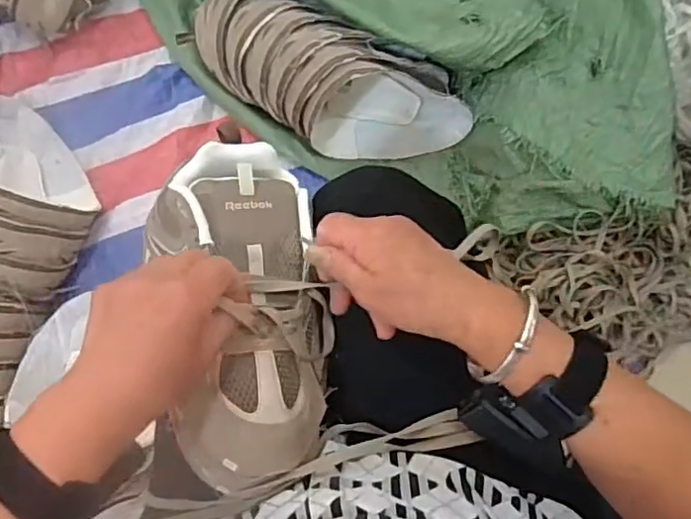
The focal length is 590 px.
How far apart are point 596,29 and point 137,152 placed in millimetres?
660

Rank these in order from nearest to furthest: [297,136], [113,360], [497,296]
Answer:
[113,360]
[497,296]
[297,136]

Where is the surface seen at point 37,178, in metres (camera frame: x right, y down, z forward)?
(-0.441, -0.115, 0.851)

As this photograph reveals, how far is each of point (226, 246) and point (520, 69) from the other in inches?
21.85

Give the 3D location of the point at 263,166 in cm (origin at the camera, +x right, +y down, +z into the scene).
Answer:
(-6.6, -7.5, 48.4)

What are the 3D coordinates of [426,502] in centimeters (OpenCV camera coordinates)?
(5.2, 15.6, 38.1)

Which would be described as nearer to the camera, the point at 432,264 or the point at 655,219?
the point at 432,264

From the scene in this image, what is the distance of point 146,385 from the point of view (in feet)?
1.074

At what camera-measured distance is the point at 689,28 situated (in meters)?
0.705

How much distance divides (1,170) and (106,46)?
0.261 metres

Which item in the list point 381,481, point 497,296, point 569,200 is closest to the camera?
point 497,296

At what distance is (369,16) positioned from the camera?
75.2 cm

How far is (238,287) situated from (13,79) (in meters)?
0.744

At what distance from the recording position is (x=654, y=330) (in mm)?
815

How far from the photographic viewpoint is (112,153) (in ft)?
2.867

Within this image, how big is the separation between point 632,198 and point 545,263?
0.132m

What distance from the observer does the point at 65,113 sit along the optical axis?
919 mm

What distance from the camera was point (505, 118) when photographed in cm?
79.2

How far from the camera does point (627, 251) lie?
80.8cm

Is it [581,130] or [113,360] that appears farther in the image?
[581,130]

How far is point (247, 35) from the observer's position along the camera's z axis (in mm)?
772

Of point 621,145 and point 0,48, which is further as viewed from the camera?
point 0,48

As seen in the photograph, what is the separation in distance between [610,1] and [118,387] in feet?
2.409
